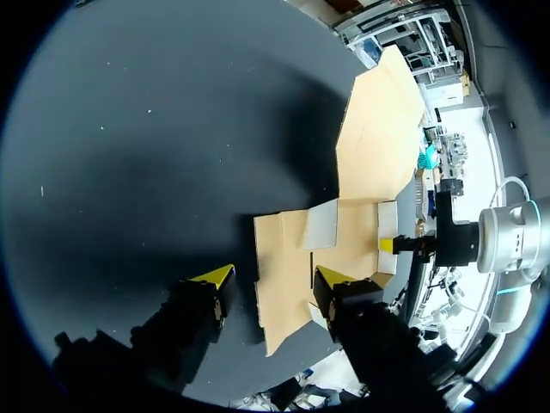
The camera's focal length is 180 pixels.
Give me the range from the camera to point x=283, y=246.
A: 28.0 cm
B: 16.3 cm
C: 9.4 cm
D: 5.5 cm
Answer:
B
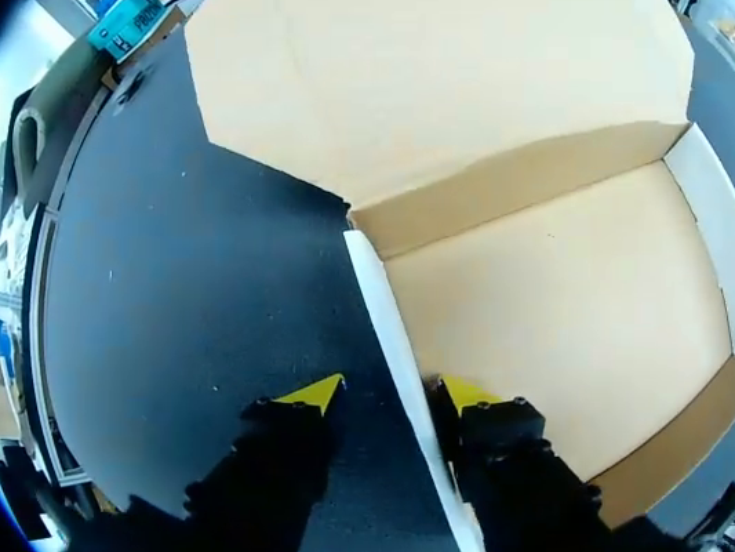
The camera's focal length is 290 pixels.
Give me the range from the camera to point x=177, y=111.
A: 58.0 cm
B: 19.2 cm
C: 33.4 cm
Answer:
B
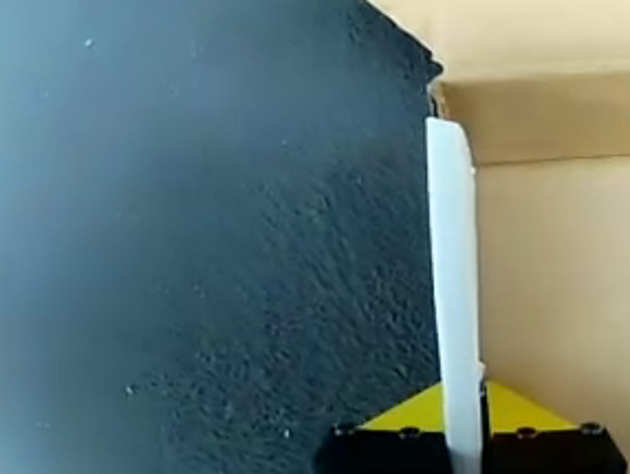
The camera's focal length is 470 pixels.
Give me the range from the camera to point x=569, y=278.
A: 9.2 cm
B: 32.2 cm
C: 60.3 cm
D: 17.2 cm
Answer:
A
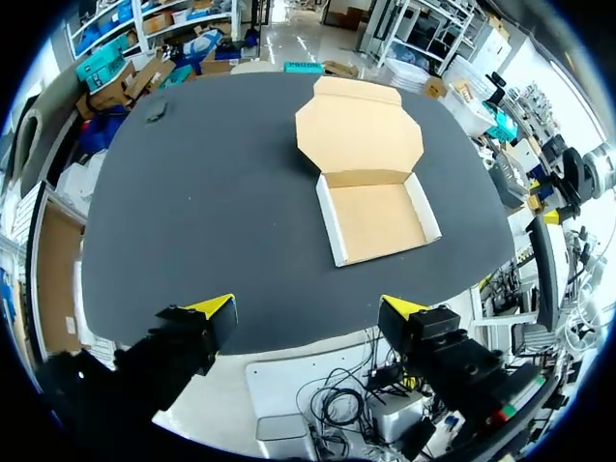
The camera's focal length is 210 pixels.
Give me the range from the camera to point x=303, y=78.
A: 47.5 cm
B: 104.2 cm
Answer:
A
